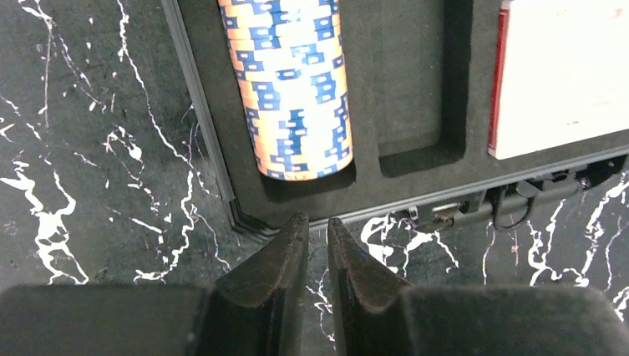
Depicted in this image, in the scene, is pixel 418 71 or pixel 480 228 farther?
pixel 480 228

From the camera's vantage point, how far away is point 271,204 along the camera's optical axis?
0.513ft

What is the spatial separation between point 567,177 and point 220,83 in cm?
17.7

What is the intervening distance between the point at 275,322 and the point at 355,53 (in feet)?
0.335

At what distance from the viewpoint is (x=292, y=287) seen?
89 mm

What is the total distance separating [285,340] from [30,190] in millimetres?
178

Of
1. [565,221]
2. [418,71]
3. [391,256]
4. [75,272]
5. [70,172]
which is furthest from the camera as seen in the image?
[565,221]

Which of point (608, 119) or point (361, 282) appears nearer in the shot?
point (361, 282)

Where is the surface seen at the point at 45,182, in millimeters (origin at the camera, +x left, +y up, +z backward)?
(136, -2, -183)

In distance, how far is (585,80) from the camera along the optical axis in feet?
0.484

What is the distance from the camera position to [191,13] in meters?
0.118

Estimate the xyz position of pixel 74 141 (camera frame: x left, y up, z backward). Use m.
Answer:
(0.117, 0.018, -0.178)

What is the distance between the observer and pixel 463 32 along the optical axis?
14.4 centimetres

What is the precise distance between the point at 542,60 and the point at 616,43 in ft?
0.100

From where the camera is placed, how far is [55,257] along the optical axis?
203 mm

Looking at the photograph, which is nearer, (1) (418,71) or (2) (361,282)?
(2) (361,282)

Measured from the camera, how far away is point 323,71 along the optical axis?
0.121 metres

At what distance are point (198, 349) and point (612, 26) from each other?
18.1cm

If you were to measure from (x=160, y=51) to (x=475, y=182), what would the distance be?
0.160 meters

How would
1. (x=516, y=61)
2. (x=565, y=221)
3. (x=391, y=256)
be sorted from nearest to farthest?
(x=516, y=61)
(x=391, y=256)
(x=565, y=221)

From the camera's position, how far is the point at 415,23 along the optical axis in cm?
15.3

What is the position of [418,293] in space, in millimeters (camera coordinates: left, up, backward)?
(-10, -11, -33)

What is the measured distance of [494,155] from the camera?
0.530 feet
